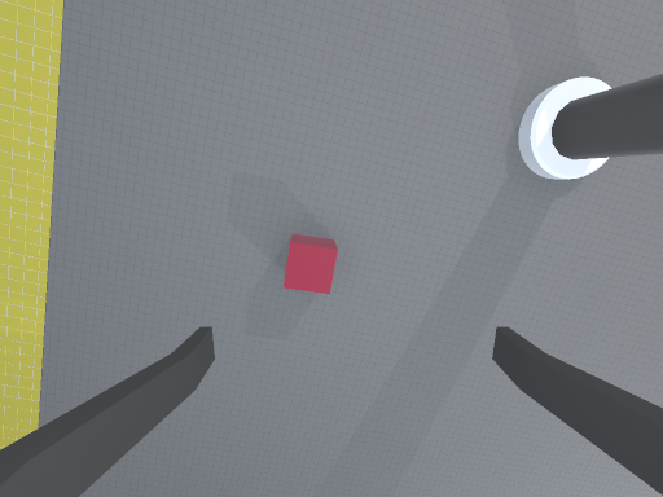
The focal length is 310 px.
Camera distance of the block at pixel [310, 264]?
272 millimeters
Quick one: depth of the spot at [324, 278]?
276 millimeters
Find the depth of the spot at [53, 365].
322 millimeters
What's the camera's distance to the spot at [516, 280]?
335 millimeters
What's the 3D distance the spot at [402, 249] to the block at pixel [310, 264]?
104 millimeters
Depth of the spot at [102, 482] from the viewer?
357 millimeters
